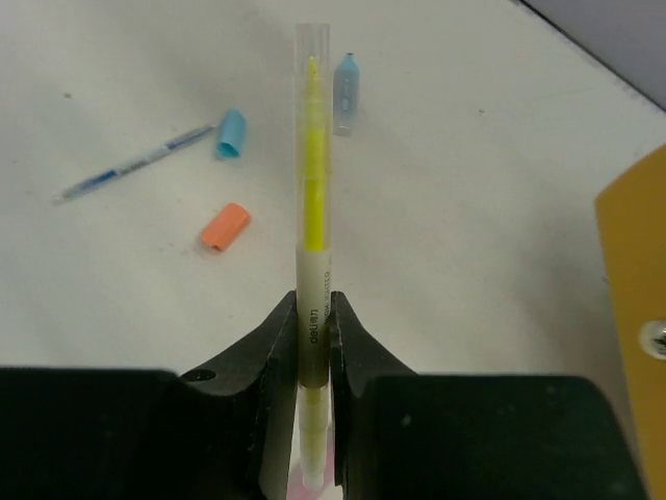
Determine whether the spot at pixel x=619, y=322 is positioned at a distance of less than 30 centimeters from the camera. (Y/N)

Y

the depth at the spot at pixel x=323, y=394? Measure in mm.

Roughly 125 millimeters.

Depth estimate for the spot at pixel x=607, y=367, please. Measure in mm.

Roughly 340 millimeters.

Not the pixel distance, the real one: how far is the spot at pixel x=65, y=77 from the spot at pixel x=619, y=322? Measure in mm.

About 498 millimeters, straight-line.

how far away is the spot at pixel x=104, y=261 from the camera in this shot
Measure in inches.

The camera is 12.8 inches from the spot at pixel x=104, y=261.

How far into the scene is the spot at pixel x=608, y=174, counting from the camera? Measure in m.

0.418 meters or so.

